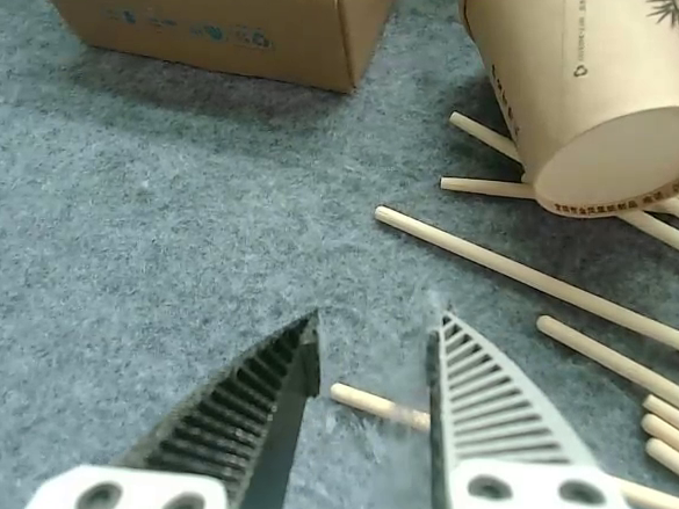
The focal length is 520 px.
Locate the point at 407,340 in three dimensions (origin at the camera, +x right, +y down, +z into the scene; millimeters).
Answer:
(24, 30, 182)

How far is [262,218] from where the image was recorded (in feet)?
0.694

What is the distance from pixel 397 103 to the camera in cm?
22.7

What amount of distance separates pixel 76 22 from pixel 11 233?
10.9 cm

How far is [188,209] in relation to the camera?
21.8 centimetres

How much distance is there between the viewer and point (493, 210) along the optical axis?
7.83 inches

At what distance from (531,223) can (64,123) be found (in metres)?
0.215

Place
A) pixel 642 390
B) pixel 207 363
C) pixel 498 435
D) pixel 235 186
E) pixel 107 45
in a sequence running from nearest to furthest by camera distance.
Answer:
pixel 498 435 < pixel 642 390 < pixel 207 363 < pixel 235 186 < pixel 107 45

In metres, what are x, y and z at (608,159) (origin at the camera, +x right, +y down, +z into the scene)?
(0.078, -0.028, 0.152)

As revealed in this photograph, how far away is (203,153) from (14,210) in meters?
0.087

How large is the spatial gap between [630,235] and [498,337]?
62 mm

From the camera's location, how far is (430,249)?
0.195 meters

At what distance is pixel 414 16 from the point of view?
24.8 cm

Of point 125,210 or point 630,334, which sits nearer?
point 630,334

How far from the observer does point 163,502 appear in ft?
0.240

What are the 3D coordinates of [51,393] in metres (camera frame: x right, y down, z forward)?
(-0.105, 0.051, 0.192)

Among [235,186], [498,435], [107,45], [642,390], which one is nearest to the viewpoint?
[498,435]

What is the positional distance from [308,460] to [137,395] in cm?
6.6

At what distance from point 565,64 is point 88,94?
0.216 metres

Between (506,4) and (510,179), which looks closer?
(506,4)

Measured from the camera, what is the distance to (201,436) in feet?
0.296

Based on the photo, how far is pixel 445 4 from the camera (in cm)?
24.9

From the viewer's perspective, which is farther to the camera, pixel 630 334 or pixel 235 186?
pixel 235 186
